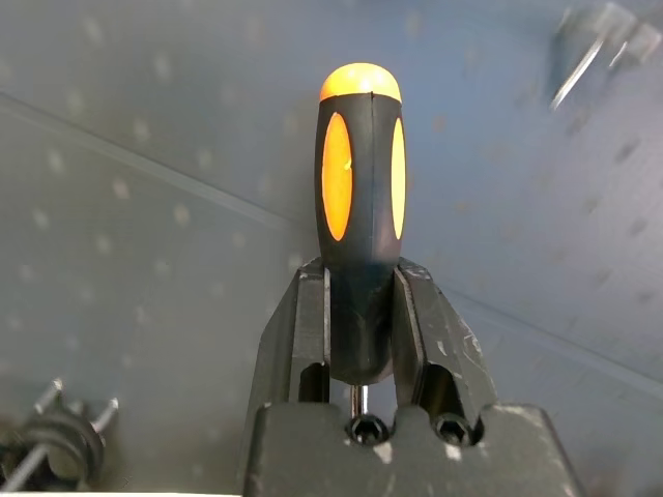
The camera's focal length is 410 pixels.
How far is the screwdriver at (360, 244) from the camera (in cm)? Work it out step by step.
Real span ~ 9.0 cm
Edge pixels: (360, 63), (360, 384)
Span in the image = 384 - 63 = 321 px
Distance from the camera = focal length * real span / span in the image = 410 * 9.0 / 321 = 11.5 cm
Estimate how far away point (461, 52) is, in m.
0.150
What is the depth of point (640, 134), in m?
0.164
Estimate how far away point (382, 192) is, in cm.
11.0
